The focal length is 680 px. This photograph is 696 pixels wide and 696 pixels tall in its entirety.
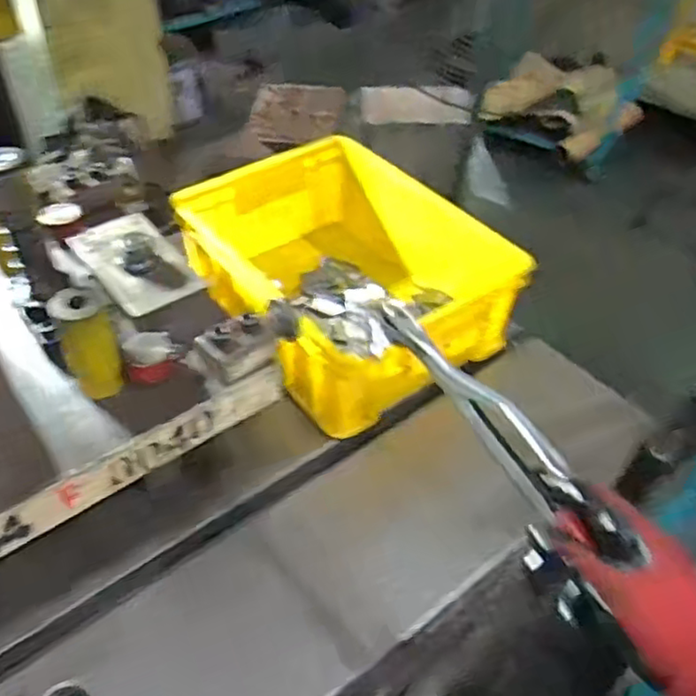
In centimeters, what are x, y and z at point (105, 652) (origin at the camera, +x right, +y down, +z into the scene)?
(-20.6, 25.7, 55.5)

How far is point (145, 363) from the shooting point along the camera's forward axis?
562mm

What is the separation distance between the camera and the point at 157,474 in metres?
0.645

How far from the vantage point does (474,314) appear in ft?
2.435

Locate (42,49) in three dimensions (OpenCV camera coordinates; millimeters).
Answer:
(-413, -404, 881)

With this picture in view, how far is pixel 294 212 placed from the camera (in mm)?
911

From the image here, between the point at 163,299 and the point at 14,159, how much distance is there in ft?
0.569

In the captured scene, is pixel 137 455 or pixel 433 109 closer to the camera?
pixel 137 455

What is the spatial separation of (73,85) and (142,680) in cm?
73.7

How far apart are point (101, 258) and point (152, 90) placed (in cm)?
40.7

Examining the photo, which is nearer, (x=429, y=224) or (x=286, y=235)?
(x=429, y=224)

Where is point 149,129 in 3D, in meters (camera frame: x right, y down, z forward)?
(-0.296, -0.326, 0.985)

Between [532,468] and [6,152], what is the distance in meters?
0.470

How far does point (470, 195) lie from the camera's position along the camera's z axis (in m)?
2.415

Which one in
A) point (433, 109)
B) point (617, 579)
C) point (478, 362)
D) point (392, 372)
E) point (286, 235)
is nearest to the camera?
point (617, 579)

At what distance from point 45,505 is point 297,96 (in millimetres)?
1895

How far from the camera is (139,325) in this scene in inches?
24.51

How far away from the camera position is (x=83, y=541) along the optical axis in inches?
23.35

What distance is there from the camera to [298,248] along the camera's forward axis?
0.938 meters

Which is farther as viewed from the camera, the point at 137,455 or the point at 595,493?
the point at 137,455

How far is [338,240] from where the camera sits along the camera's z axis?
3.174 feet

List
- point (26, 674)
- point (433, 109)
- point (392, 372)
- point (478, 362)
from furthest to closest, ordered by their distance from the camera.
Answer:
point (433, 109), point (478, 362), point (392, 372), point (26, 674)

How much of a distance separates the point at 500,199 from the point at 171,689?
82.89 inches
